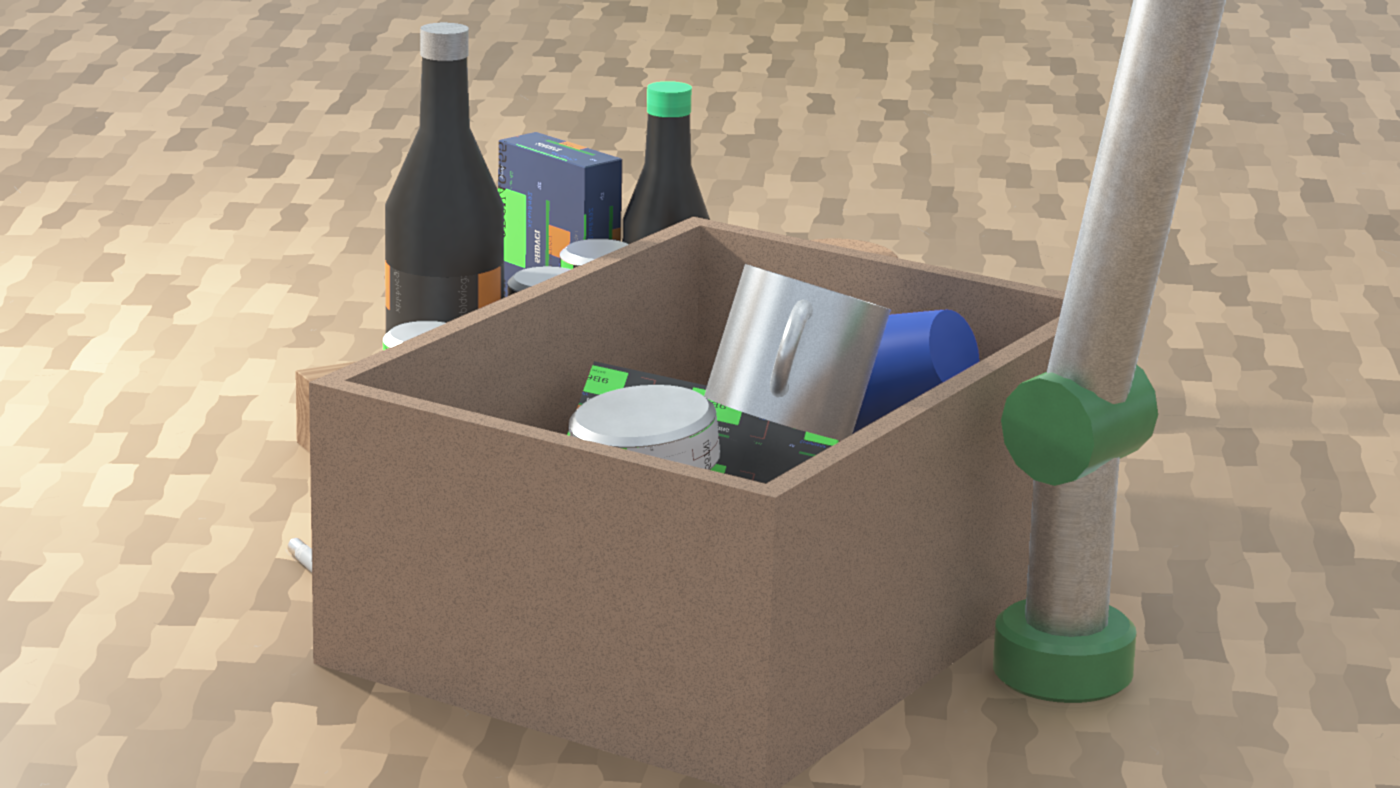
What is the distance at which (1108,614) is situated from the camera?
189.5 centimetres

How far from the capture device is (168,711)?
1824 mm

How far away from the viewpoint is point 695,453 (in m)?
1.881

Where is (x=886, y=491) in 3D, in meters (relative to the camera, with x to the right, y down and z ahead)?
(0.101, 0.053, 1.792)

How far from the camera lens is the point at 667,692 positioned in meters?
1.756

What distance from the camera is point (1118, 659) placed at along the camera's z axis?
1.862 m

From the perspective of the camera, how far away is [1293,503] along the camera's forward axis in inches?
85.22

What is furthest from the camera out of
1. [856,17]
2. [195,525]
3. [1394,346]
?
[856,17]

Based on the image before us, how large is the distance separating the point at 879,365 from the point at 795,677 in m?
0.298

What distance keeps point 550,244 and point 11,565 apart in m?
0.461

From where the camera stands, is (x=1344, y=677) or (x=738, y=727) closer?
(x=738, y=727)

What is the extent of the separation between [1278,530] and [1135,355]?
35.0 centimetres

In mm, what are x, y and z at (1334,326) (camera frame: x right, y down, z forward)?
(482, -51, 2517)

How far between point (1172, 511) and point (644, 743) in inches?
20.20

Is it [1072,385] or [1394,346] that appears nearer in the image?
[1072,385]

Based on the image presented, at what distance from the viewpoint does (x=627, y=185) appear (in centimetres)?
283.4

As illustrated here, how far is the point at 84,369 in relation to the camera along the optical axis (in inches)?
92.66
